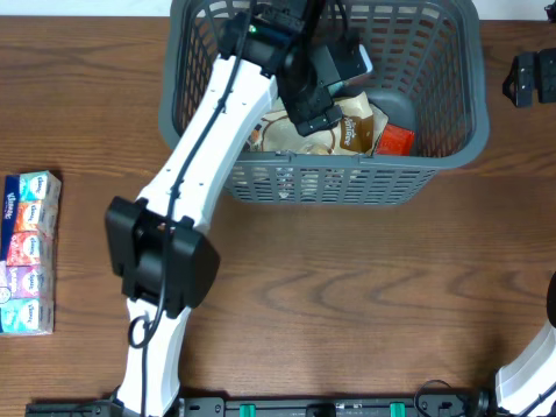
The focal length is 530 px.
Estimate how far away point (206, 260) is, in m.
0.53
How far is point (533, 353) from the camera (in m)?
0.62
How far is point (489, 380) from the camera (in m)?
0.73
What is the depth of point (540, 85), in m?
0.66
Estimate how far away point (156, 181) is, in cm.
49.8
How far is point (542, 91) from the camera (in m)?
0.66
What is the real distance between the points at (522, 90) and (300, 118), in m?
0.29
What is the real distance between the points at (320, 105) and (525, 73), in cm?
26.5
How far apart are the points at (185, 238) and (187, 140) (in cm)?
9.8
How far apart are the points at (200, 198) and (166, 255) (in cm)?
6.1
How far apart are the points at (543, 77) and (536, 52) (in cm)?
3.4
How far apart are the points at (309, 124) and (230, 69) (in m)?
0.22
